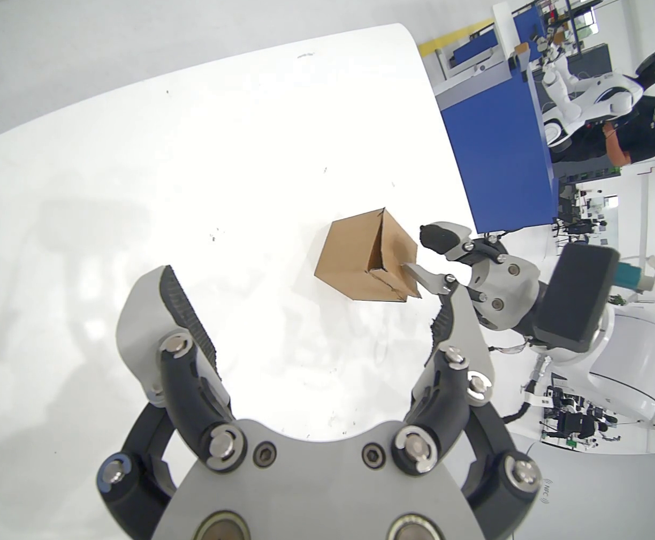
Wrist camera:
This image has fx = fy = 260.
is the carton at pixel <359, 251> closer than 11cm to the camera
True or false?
false
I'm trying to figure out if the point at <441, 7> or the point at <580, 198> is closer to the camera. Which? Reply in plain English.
That would be the point at <441, 7>.
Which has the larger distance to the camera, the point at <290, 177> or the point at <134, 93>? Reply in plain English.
The point at <290, 177> sits farther back.
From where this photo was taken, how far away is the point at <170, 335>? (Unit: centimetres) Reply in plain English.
About 7.5cm from the camera.
